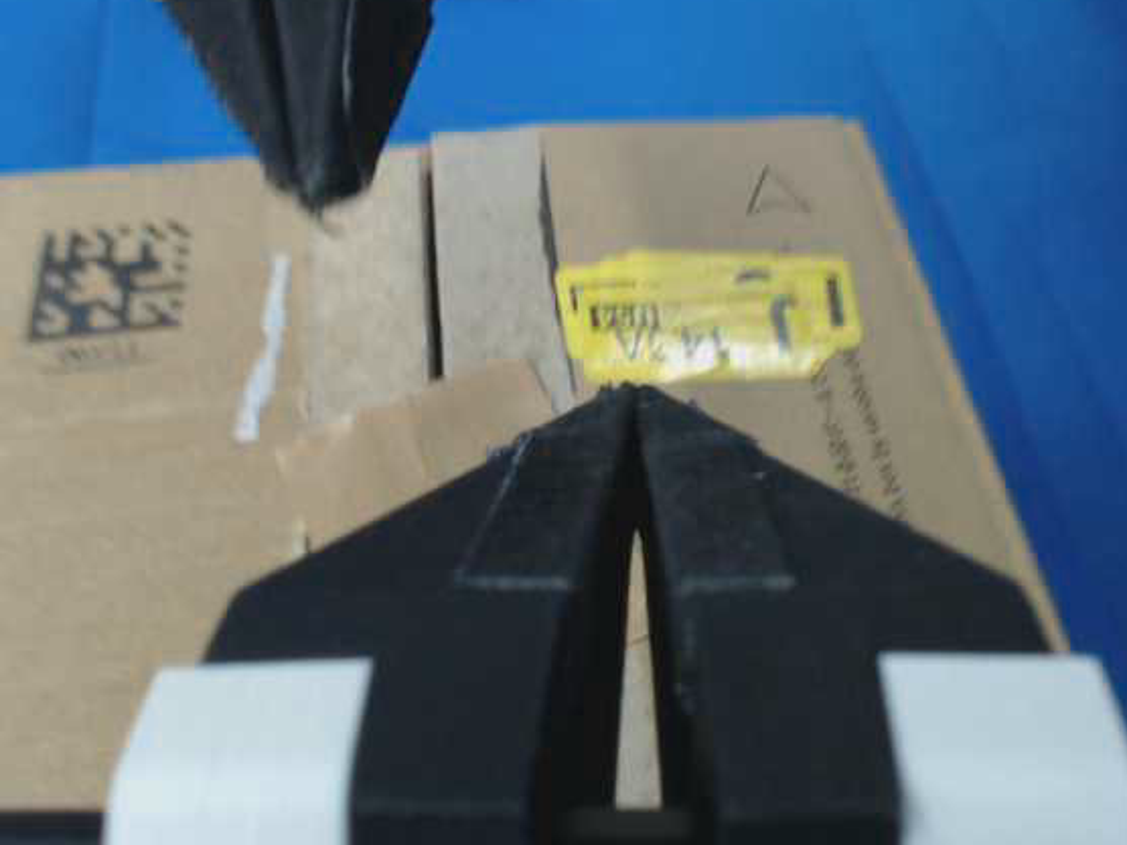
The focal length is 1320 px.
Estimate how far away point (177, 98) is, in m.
0.46
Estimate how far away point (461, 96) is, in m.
0.47
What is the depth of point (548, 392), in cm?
24.7
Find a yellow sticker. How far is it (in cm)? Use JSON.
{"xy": [651, 317], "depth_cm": 26.1}
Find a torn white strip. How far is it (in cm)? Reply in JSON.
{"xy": [258, 390], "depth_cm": 24.8}
